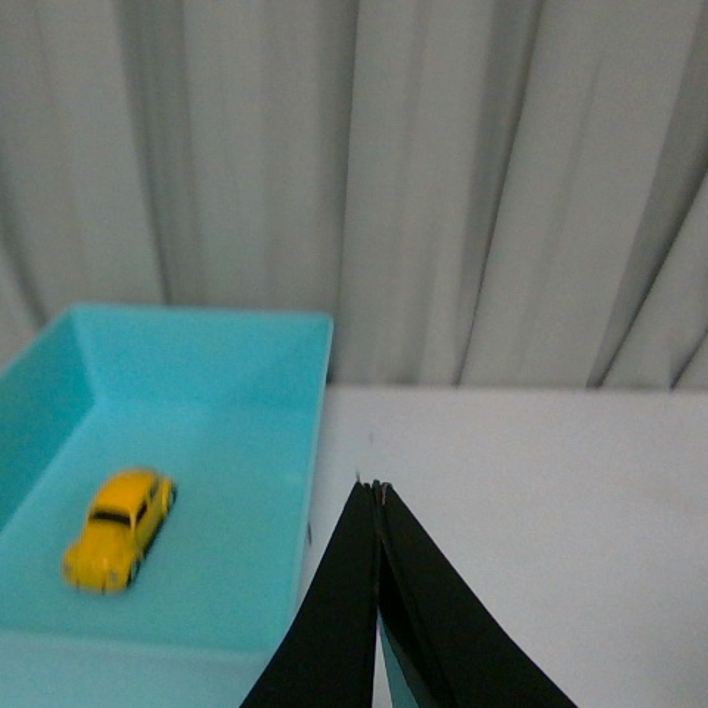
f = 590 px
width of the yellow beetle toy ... 5 cm
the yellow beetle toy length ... 9 cm
